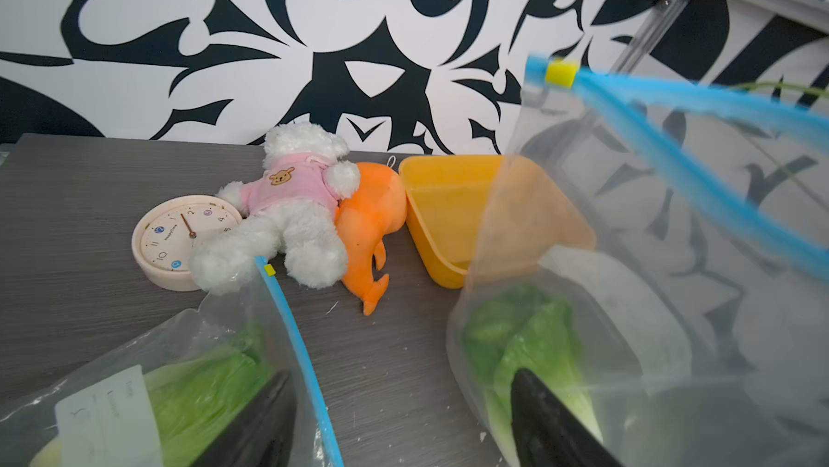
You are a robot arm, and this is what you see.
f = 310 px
fingertip-to-clock at x=187, y=219 distance - 0.430 metres
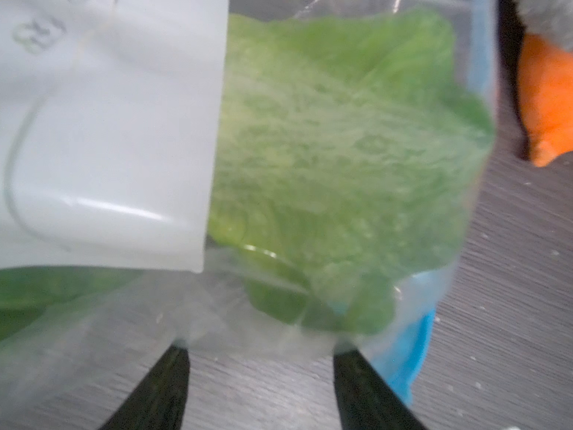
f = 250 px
fingertip-to-orange plush at x=549, y=107 distance - 0.247 metres
